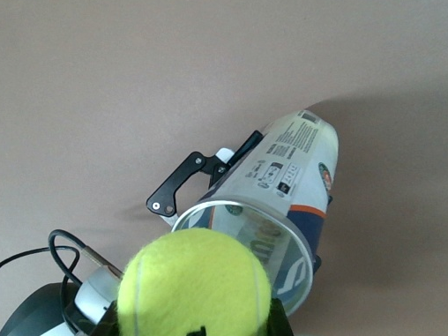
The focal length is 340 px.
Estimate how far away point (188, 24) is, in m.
0.36
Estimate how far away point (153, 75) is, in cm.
39.7
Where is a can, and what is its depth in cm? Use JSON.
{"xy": [292, 183], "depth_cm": 19.7}
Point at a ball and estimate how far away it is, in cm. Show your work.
Location: (195, 311)
Opposite edges: (116, 313), (269, 313)
Apparent span = 269 - 116 = 153 px
True span ≈ 5.9 cm
Distance = focal length · true span / apparent span = 340 · 5.9 / 153 = 13.1 cm
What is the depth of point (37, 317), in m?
0.29
